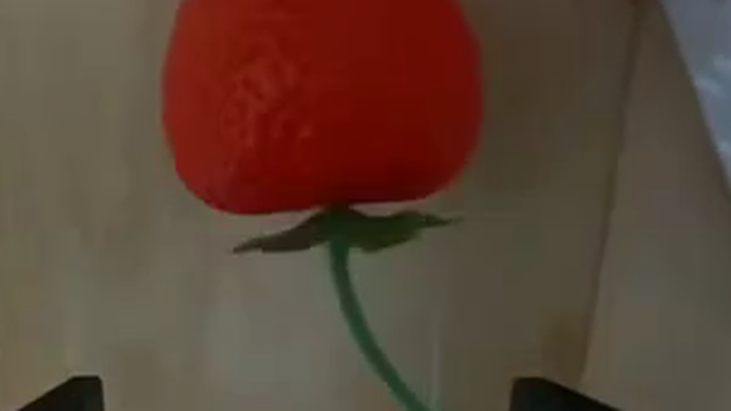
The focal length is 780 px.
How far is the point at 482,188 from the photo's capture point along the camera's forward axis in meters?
0.13

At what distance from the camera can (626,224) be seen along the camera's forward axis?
14.1 centimetres

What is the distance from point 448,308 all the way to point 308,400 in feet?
0.10

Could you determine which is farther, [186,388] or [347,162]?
[186,388]

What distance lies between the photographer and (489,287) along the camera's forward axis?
0.463ft

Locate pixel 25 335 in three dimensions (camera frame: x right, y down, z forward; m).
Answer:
(-0.060, 0.023, 0.128)

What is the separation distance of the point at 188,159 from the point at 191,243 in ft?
0.12

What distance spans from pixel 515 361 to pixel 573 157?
0.04 m

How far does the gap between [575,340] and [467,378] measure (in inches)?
0.81

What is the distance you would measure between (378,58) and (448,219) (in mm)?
48

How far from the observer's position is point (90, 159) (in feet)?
0.40

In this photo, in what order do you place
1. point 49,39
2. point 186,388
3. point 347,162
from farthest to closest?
point 186,388 > point 49,39 > point 347,162

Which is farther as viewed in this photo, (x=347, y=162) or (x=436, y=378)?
(x=436, y=378)

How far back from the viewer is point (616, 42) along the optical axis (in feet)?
0.42

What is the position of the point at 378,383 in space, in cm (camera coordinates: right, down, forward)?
(0.2, 3.3, 14.4)

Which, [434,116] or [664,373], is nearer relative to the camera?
[434,116]

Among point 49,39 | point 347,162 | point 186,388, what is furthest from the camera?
point 186,388

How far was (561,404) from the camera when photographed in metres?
0.10

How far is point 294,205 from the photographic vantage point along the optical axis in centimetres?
9.6

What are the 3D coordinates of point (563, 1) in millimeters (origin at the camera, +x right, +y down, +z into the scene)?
(29, -30, 126)

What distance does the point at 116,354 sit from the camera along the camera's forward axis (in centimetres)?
13.3

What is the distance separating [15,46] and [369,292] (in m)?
0.07

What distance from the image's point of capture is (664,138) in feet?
0.45
